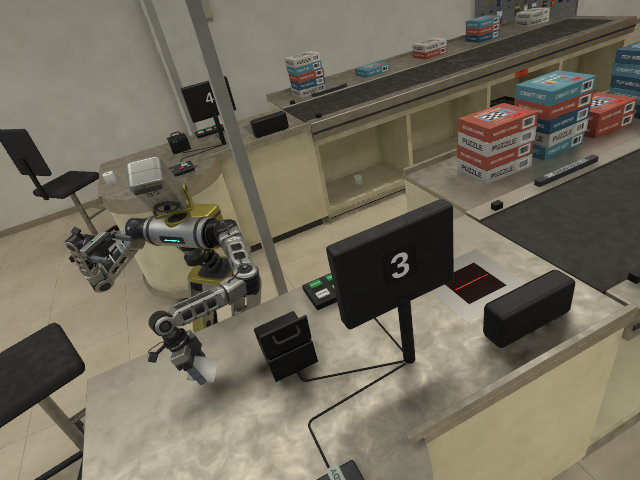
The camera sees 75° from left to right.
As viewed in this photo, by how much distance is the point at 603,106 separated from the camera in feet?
7.24

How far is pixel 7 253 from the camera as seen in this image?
4442 millimetres

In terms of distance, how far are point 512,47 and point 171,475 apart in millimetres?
4467

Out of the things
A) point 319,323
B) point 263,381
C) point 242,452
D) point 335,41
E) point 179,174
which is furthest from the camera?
point 335,41

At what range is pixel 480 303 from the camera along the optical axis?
4.503 feet

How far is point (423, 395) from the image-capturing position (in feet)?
3.72

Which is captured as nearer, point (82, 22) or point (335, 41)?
point (82, 22)

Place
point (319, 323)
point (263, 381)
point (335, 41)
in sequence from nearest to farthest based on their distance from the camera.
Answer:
point (263, 381), point (319, 323), point (335, 41)

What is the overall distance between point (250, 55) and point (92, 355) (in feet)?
12.45

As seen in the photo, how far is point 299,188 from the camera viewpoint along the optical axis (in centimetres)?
343.9

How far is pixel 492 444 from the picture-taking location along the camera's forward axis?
1273 mm

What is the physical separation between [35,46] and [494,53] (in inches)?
178.28

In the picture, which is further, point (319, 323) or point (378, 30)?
point (378, 30)

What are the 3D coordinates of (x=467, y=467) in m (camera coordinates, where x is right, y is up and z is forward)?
(0.451, -0.696, 1.274)

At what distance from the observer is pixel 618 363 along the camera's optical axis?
195.2cm

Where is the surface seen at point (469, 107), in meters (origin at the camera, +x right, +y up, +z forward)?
(1.473, 1.306, 4.102)

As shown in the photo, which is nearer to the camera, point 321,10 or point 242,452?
point 242,452

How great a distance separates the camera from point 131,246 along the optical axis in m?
1.73

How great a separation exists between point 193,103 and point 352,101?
51.80 inches

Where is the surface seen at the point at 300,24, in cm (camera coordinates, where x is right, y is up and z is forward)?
(-24.0, 264.8, 511.4)

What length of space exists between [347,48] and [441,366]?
517.0 centimetres

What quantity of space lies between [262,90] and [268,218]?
8.307 ft

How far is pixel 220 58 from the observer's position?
491.7 centimetres
